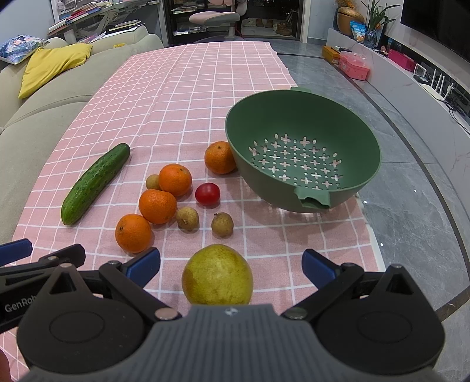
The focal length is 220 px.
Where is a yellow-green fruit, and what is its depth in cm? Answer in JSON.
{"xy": [217, 276], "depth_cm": 16.4}
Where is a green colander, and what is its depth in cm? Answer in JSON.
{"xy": [302, 150], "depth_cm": 33.2}
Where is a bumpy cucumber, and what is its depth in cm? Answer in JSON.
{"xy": [103, 170], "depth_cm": 28.2}
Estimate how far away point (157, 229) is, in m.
0.26
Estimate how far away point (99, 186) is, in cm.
28.0
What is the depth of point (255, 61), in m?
0.59
